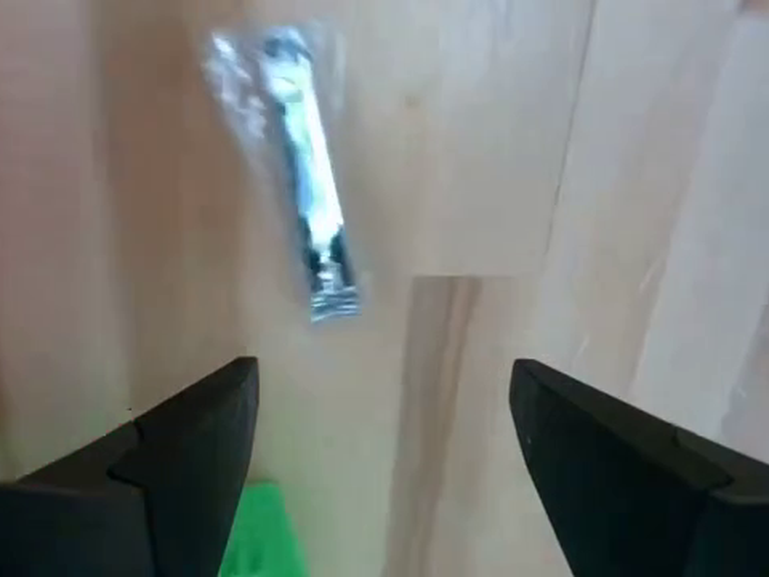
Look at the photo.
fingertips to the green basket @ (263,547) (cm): 8.8
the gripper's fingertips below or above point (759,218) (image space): below
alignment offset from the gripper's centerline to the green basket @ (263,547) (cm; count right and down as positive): [-3.3, 7.7]
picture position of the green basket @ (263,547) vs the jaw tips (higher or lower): lower
